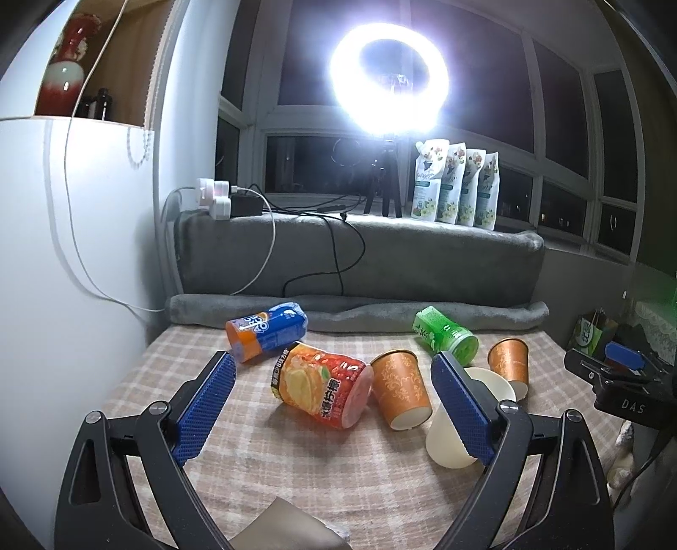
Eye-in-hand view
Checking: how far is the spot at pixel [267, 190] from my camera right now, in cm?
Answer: 120.1 cm
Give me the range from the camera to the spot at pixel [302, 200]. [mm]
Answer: 1213 mm
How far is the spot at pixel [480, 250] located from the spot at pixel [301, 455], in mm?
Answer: 492 mm
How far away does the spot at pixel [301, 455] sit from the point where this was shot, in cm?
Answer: 23.1 cm
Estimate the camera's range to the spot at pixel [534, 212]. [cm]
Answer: 120.3 cm
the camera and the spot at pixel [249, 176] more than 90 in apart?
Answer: nope
